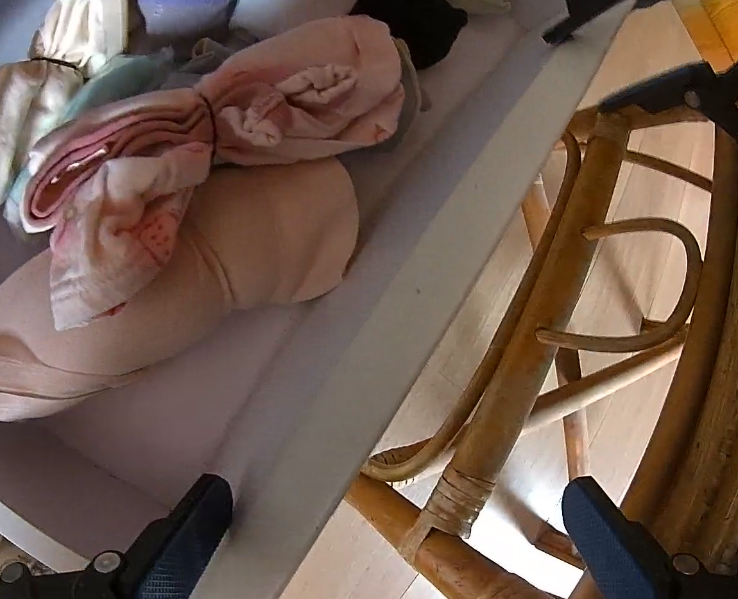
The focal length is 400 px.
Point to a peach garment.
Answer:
[273,235]

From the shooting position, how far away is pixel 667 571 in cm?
4.6

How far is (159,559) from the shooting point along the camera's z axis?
2.20 inches

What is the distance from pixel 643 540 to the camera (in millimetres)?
59

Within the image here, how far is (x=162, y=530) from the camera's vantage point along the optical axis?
0.065m

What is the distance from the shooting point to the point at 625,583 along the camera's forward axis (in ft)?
0.170

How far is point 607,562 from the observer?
0.061 meters

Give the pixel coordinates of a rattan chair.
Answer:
(722, 312)
